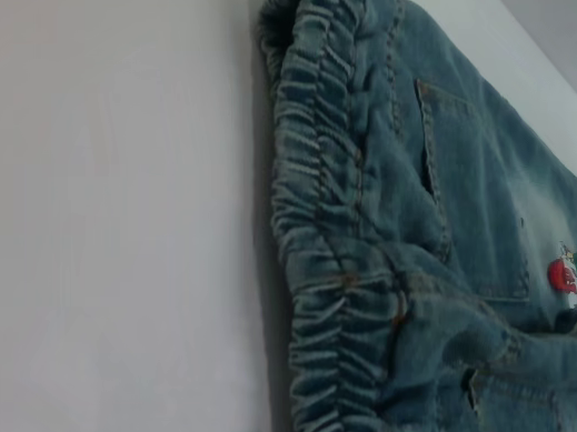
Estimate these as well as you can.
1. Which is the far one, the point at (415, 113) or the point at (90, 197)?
The point at (415, 113)
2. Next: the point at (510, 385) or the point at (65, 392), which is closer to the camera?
The point at (65, 392)
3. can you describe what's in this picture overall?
a piece of blue denim clothing with a gathered, elastic-looking waistband is lying on a plain white surface. it has stitched pockets, and there's a small red decoration near the right edge. the left side of the view is mostly empty surface.
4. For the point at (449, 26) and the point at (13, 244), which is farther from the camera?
The point at (449, 26)
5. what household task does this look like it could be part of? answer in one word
folding
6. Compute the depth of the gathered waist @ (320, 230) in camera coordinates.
Around 9.3 inches
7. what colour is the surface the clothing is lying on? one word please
white
